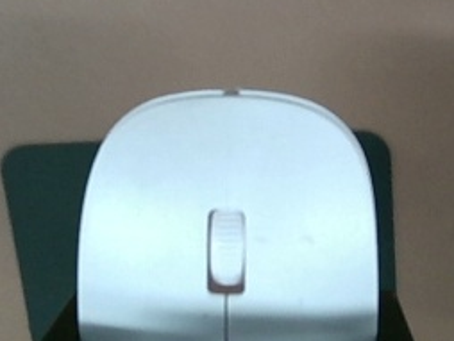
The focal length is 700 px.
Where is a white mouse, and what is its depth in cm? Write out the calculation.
Position in the image: (229, 254)
Opposite edges: (77, 298), (376, 298)
Apparent span = 376 - 77 = 299 px
Real span ~ 5.5 cm
Depth = focal length * real span / apparent span = 700 * 5.5 / 299 = 12.9 cm
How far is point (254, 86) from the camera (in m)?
0.271
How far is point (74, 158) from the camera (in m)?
0.287
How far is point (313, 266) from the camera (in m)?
0.126
